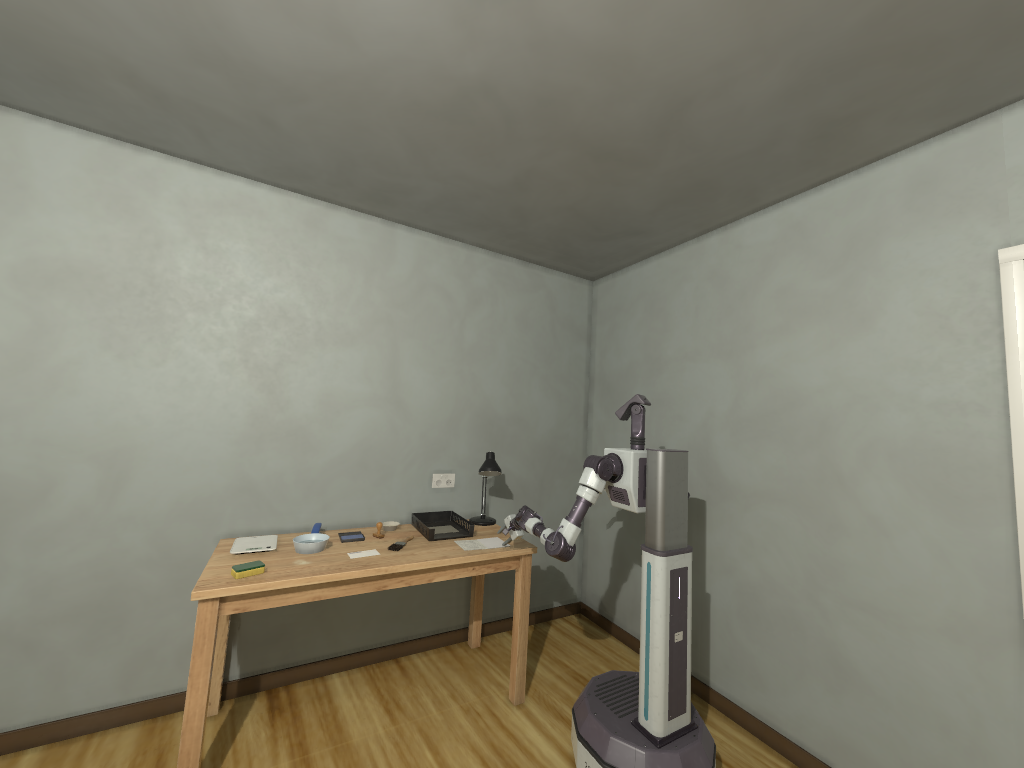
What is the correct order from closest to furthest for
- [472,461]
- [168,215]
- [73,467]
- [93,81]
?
[93,81]
[73,467]
[168,215]
[472,461]

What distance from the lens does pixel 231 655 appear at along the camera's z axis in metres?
1.848

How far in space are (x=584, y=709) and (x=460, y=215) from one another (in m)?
2.465

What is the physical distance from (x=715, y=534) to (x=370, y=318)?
2.252m

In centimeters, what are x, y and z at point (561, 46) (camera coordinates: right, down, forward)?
(15.4, -104.9, 120.1)

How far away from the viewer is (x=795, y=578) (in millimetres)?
1718

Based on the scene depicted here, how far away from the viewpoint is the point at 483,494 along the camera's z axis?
8.349 ft

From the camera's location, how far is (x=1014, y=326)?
125.0 centimetres

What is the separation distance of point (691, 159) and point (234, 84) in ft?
5.942

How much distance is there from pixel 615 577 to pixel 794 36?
2768 millimetres

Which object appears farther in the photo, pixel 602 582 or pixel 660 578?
pixel 602 582

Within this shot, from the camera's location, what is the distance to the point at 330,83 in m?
1.385

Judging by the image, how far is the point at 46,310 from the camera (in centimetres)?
161.1

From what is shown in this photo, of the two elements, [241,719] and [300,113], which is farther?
[241,719]

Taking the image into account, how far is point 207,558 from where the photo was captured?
182.4 centimetres

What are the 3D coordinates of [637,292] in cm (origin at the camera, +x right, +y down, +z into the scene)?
(87.7, -64.0, 270.0)

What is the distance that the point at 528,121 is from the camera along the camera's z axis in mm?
1507

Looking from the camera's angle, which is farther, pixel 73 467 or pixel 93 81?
pixel 73 467

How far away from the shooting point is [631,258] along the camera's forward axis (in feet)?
8.748

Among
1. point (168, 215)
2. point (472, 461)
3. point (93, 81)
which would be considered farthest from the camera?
point (472, 461)

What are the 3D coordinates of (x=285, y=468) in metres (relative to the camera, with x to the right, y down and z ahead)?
(-1.174, 0.438, 2.001)

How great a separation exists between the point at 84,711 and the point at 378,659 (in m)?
1.182

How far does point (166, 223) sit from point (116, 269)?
0.974ft
